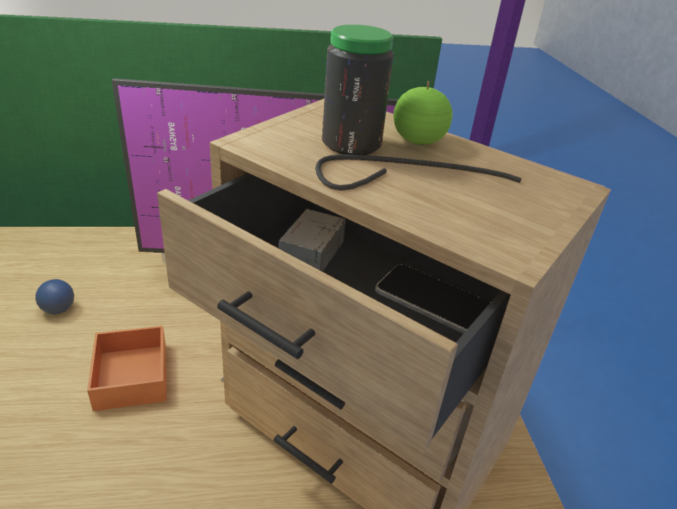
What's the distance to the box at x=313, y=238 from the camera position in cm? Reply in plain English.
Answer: It's about 71.4 cm away.
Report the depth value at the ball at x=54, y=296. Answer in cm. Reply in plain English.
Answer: Roughly 103.9 cm.
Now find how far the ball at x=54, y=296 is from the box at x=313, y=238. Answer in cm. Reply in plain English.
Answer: Roughly 59.9 cm in a straight line.
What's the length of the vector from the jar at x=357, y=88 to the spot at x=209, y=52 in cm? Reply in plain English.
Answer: 84.9 cm
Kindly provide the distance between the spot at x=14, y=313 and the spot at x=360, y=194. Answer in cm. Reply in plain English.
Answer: I'd say 82.0 cm.
